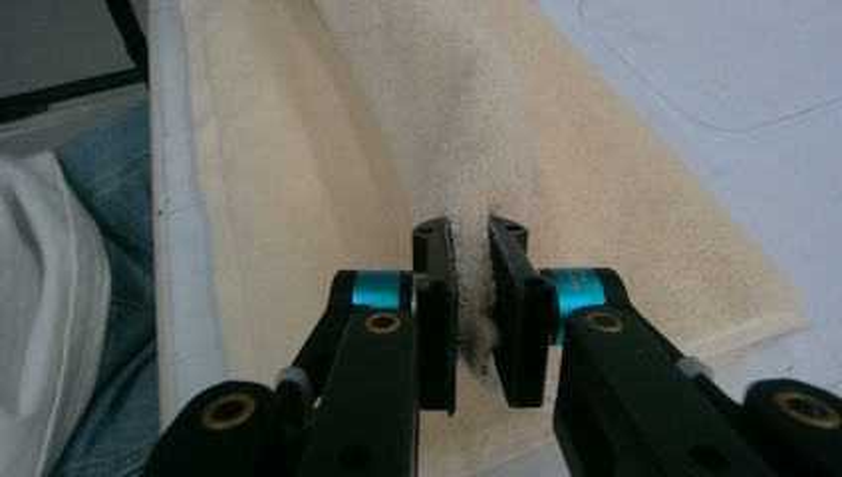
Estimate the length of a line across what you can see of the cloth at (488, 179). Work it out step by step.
Actual size ~ 23.7 cm
Endpoints: (203, 192), (685, 171)
Size in pixels = sqrt((685 - 203)**2 + (192 - 171)**2) = 482 px
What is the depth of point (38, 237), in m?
0.263
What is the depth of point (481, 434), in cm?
15.1
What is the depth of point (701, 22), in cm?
27.6
